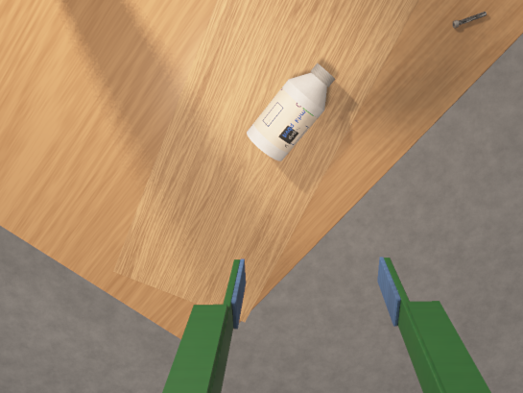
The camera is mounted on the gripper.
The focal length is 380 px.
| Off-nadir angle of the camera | 22 deg |
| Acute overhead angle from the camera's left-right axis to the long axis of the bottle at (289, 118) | 52 deg |
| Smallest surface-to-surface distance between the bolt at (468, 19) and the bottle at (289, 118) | 16 cm |
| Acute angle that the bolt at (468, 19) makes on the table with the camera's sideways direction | 21 deg |
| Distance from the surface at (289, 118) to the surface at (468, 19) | 26 cm |
